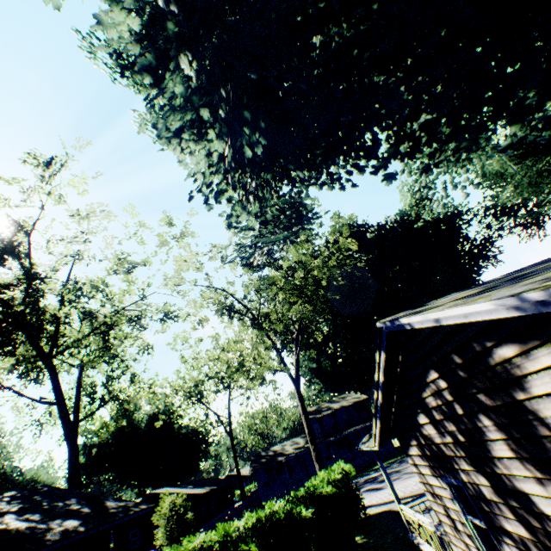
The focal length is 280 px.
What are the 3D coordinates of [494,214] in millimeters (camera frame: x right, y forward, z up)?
(22567, 28375, 6251)

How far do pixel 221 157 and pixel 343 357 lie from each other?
35.6 metres

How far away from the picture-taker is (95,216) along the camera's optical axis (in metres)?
16.3

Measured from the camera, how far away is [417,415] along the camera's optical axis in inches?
271

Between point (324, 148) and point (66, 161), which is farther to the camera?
point (66, 161)

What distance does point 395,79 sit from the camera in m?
6.26

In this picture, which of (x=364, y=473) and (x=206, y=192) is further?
(x=364, y=473)

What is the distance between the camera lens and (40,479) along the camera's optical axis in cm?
6738

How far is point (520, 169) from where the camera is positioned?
23.7 meters

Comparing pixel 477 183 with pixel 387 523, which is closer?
pixel 477 183

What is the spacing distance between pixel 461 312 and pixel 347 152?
500 cm

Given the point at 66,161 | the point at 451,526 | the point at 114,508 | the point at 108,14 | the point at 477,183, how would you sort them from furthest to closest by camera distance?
the point at 66,161, the point at 477,183, the point at 114,508, the point at 451,526, the point at 108,14

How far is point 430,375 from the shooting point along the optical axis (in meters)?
5.65

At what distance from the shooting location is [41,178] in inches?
550

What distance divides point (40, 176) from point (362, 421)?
156 ft

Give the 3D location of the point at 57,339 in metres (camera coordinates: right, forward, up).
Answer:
(-12.12, 15.30, -3.56)

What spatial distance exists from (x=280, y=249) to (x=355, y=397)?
147ft

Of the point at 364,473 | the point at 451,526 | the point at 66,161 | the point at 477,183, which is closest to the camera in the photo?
the point at 451,526

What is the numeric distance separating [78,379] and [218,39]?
22.4 meters

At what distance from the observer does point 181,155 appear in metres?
6.07

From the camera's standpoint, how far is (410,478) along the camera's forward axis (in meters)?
21.4

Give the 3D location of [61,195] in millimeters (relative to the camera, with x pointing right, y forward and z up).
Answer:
(-12656, 16297, 4711)

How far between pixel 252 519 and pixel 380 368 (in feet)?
55.2
